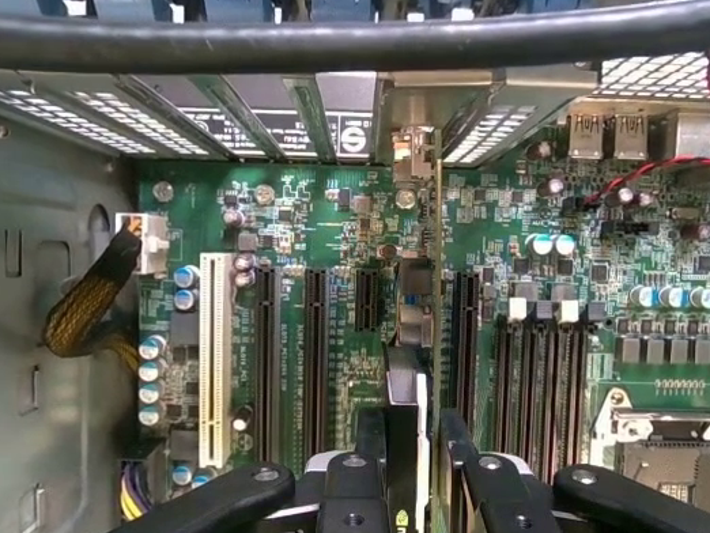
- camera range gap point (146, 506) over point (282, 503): 9 centimeters
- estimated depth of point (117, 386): 22 centimeters
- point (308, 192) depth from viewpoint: 22 centimeters
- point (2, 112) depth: 14 centimeters
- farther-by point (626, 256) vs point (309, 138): 4 centimeters
